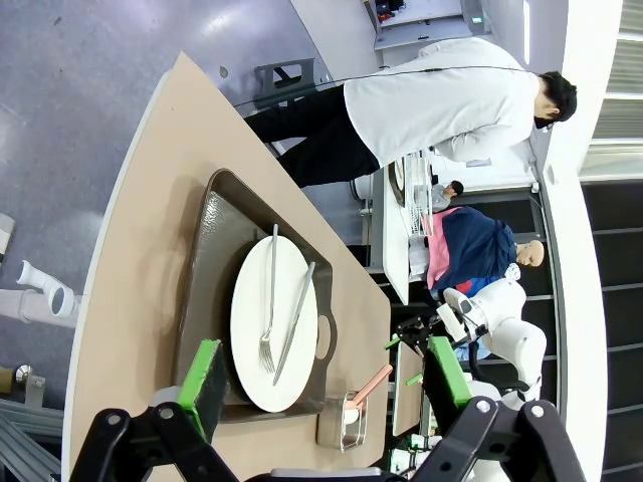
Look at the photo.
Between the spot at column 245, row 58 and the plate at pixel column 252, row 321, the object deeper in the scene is the spot at column 245, row 58.
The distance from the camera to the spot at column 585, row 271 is 3899mm.
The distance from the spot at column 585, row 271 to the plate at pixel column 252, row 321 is 4949mm.
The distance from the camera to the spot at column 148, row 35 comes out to 1306mm.
